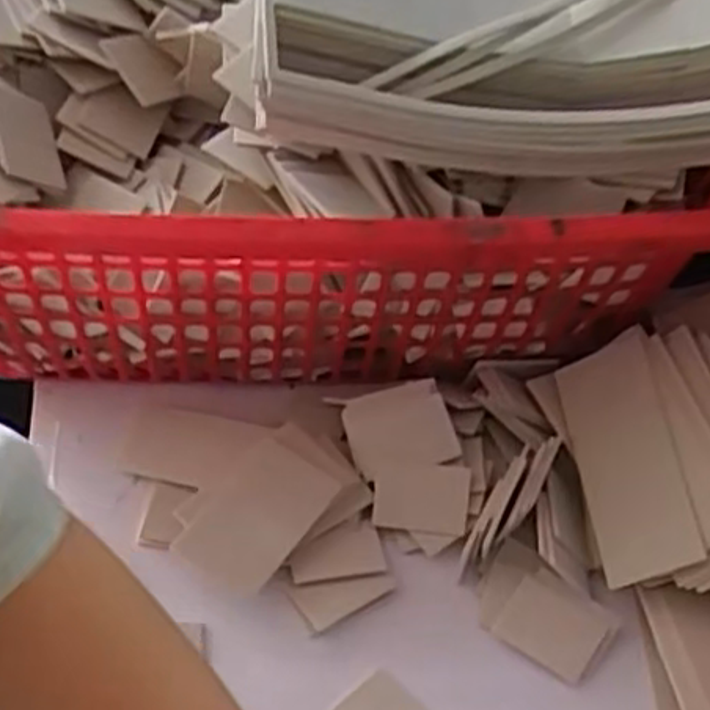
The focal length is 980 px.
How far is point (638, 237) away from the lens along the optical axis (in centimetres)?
50.0

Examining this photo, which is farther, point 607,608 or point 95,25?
point 95,25

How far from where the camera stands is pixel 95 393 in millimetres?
604

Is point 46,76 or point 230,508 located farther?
point 46,76

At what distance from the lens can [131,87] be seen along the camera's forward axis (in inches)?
23.99

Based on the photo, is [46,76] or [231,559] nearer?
[231,559]

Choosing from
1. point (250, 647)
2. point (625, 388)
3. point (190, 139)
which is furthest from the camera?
point (190, 139)

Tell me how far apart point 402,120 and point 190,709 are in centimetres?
30.5

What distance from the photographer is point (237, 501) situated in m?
0.547

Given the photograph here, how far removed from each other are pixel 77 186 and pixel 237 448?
0.597 ft

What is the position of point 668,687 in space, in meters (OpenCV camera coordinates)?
(0.167, 0.176, 0.502)

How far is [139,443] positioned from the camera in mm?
581

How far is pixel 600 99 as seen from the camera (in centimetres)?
53.5

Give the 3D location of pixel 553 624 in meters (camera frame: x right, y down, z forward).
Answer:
(0.109, 0.148, 0.523)

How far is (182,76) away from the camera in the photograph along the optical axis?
2.012 feet

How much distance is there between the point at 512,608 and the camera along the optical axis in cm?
52.8

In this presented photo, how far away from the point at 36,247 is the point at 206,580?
0.192 m

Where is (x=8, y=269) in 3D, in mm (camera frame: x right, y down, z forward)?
(-177, -41, 513)

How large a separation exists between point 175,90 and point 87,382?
7.16 inches

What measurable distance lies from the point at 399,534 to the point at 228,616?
0.109 meters

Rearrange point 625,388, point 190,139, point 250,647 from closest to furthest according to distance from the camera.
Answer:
point 250,647 → point 625,388 → point 190,139

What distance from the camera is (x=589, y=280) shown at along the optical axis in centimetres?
54.5

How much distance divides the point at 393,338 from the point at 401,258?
8.4cm
